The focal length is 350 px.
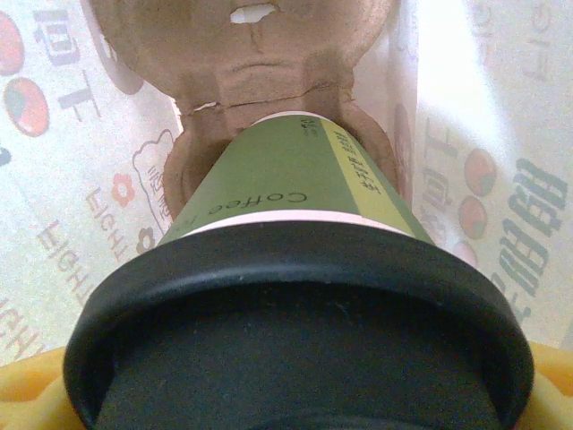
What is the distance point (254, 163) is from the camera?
0.339 ft

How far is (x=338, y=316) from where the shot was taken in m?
0.061

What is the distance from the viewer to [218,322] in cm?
6.1

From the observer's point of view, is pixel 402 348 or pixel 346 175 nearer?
pixel 402 348

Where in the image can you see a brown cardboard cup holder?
[242,54]

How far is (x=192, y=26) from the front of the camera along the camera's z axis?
0.610ft

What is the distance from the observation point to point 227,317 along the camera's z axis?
6.1 centimetres

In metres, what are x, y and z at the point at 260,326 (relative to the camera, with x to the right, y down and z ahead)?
(-0.004, 0.018, 0.060)

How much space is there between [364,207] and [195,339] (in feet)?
0.147

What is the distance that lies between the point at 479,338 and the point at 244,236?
0.048 meters

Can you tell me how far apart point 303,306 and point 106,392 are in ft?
0.134

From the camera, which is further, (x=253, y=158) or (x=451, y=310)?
(x=253, y=158)

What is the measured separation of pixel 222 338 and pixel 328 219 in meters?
0.030

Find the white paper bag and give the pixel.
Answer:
(63,179)

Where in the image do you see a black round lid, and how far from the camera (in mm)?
(295,331), 59 mm

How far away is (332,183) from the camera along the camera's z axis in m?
0.087

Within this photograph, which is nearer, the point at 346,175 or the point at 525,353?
the point at 525,353

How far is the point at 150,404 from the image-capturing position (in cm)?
5.1

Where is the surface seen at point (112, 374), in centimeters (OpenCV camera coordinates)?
(-3.5, 3.1, 7.0)

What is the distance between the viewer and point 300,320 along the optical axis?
0.060 meters
